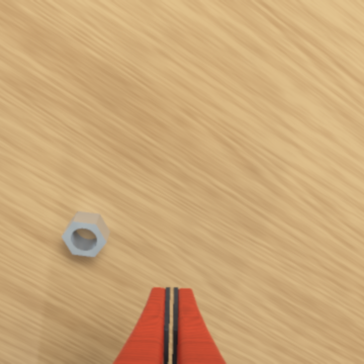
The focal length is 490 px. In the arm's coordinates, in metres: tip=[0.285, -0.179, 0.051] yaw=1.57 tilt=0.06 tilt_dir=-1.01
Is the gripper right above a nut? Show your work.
Nut: at (83, 243)
Where the gripper would land: (181, 198)
Error right in the picture: about -0.040 m
Error up in the picture: about -0.021 m
Picture right, in the arm's axes = (cos(yaw), sin(yaw)) = (cos(1.57), sin(1.57)) = (0.001, 1.000)
Picture up, in the arm's axes = (-sin(yaw), cos(yaw)) = (-1.000, 0.001)
Move = error right * picture right + error up * picture up = -0.040 * (0.001, 1.000) + (-0.021) * (-1.000, 0.001) = (0.021, -0.040) m
New position = tip + move = (0.285, -0.179) + (0.021, -0.040) = (0.306, -0.219) m
Distance to move = sqrt(0.021^2 + (-0.040)^2) = 0.045 m
Lined up (within 0.02 m)? 0.045 >= 0.02, so no
